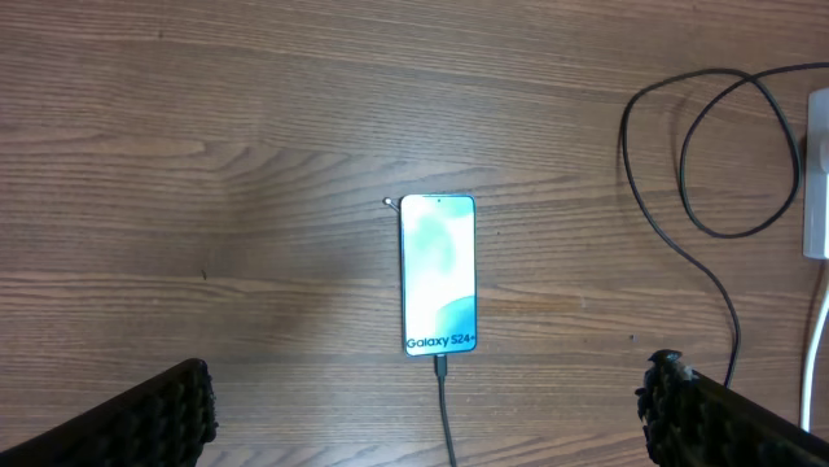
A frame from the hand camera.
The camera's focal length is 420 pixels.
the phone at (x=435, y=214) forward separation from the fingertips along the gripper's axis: 30.8 centimetres
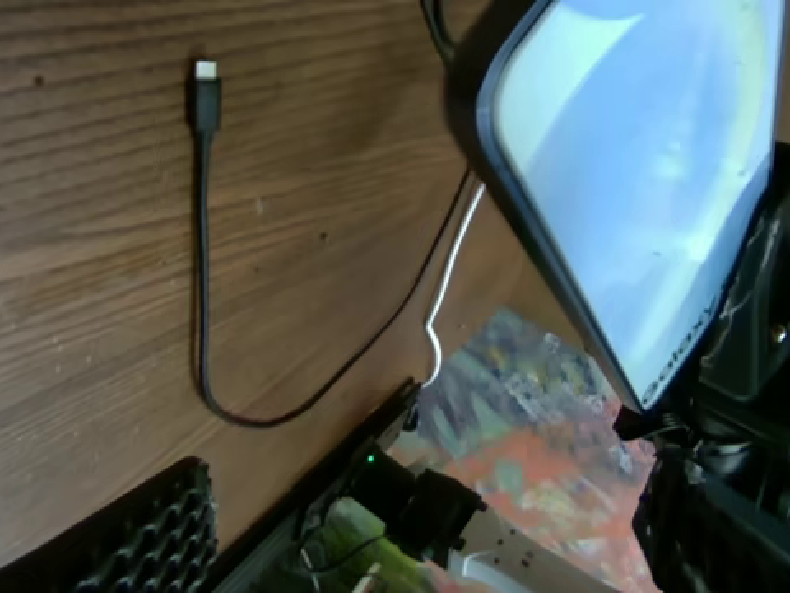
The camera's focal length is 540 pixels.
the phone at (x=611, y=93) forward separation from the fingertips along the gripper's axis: 1.3 centimetres
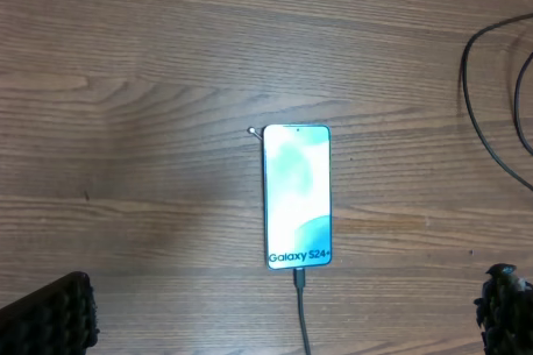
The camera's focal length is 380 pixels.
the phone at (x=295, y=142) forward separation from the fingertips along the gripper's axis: 30.8 centimetres
